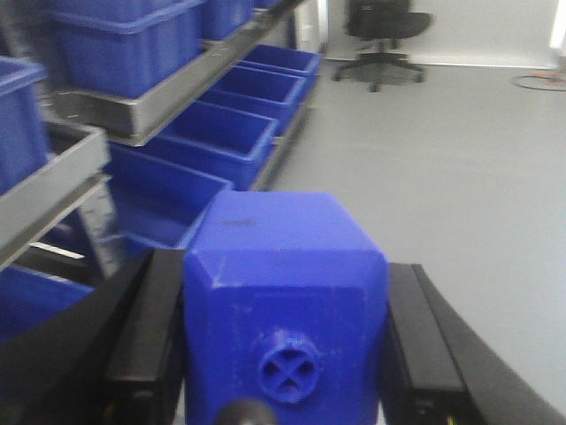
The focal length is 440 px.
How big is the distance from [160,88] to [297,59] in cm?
163.7

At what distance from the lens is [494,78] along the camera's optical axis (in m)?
3.05

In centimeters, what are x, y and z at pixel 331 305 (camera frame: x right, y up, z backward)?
(1.2, -2.2, -8.6)

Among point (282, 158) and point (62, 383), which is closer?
point (62, 383)

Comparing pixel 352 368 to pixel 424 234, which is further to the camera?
pixel 424 234

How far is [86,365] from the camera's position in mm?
71

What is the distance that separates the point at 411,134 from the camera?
2.43 m

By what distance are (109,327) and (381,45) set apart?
3367 mm

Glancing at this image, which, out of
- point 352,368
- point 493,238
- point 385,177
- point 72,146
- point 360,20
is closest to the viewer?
point 352,368

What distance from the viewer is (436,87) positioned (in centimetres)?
299.9

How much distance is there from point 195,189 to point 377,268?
1.35 meters

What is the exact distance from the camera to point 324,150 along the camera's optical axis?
233.9 centimetres

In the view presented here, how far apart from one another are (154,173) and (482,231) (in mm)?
1235

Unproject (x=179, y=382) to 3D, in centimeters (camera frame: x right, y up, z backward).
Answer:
(-2.0, -4.1, -9.4)

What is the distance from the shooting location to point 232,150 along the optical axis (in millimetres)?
1802

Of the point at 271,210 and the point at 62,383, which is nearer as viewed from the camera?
the point at 62,383

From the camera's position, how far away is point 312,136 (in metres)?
2.48

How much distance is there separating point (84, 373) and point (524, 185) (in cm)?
217.1

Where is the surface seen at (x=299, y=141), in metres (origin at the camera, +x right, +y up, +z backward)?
(0.154, 0.288, -2.443)

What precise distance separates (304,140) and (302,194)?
2.34 metres

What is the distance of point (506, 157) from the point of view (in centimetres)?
213.5

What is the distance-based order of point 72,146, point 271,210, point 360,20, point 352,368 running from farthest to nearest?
point 360,20
point 72,146
point 271,210
point 352,368

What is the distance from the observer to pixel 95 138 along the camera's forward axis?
0.72 metres
